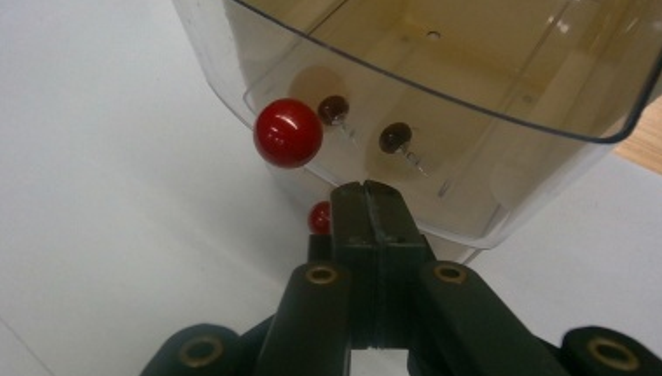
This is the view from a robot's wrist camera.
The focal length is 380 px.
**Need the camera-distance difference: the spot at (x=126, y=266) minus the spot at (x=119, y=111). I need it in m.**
-0.054 metres

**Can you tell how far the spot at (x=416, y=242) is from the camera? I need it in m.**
0.082 metres

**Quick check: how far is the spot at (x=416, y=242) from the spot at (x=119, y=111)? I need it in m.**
0.269 metres

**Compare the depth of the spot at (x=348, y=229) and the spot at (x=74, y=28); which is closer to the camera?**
the spot at (x=348, y=229)

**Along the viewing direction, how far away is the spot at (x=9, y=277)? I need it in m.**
0.220 metres

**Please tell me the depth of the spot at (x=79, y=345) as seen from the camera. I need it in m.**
0.202 metres

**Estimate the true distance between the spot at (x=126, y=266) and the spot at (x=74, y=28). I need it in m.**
0.226 metres

